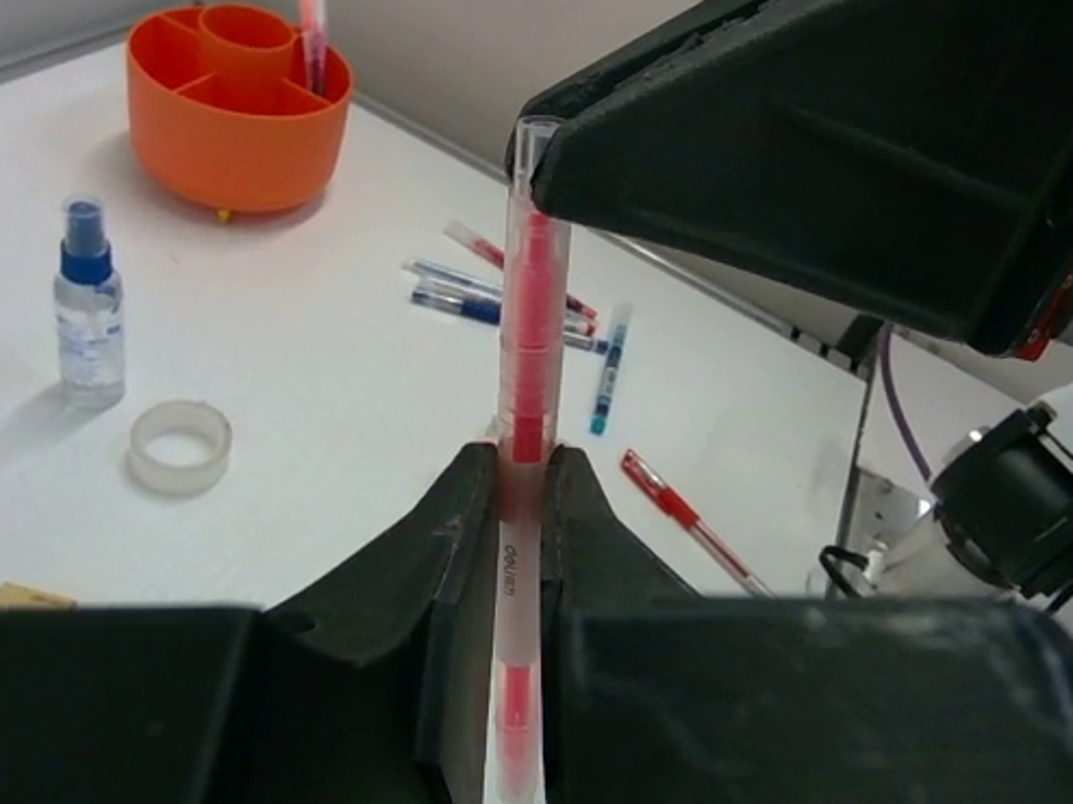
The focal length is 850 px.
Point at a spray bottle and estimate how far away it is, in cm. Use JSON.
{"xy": [87, 305], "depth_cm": 41.5}
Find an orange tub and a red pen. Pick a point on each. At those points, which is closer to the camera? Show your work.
Orange tub: at (222, 153), depth ≈ 55.4 cm
Red pen: at (533, 294), depth ≈ 12.3 cm
Comparison: 12.3 < 55.4
Closer: red pen
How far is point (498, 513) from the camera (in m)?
0.136
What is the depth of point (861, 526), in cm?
58.3
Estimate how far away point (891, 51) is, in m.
0.120
